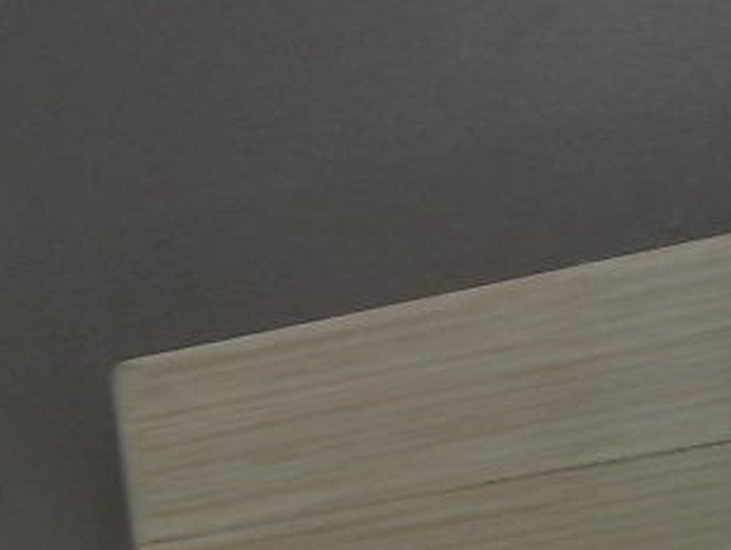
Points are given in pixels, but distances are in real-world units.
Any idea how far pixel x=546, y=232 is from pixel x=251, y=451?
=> 8.2 cm
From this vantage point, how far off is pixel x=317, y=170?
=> 26.1 cm
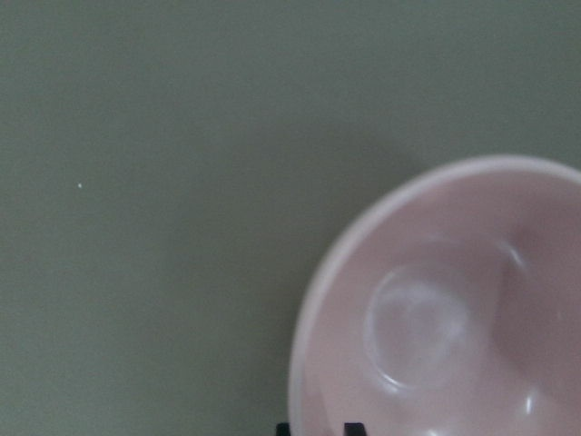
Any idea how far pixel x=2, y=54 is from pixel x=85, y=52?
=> 3.1 cm
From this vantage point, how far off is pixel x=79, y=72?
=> 16.6 cm
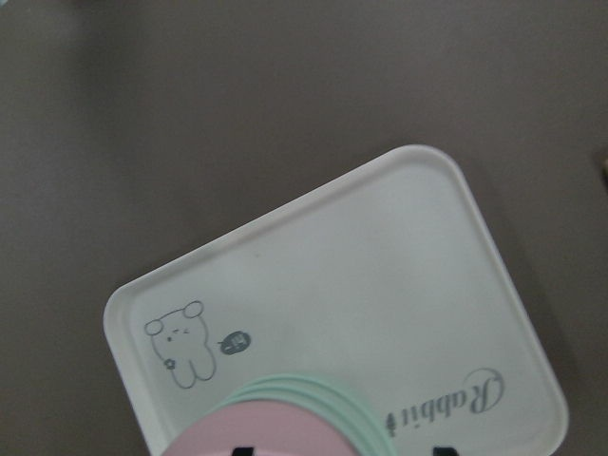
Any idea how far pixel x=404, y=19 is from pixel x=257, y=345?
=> 26.2 cm
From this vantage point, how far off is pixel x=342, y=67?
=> 31.7 cm
